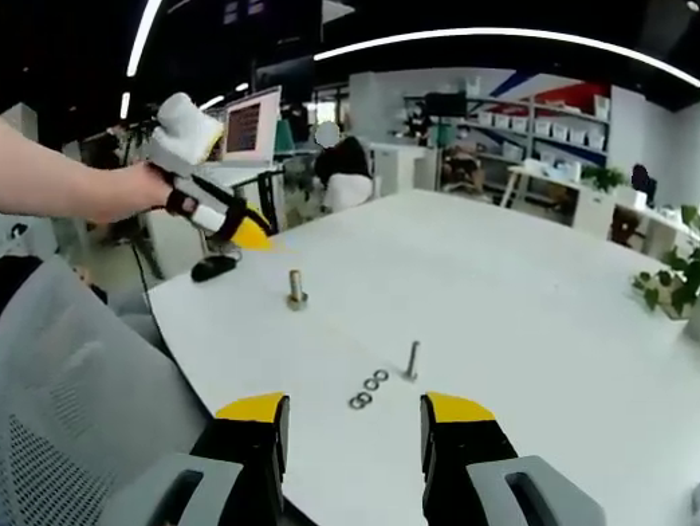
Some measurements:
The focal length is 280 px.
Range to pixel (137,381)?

23.5 cm.

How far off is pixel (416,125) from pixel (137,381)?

510.1 cm.

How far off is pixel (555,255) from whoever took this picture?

65.4 cm.

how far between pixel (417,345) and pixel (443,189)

435.9 cm.

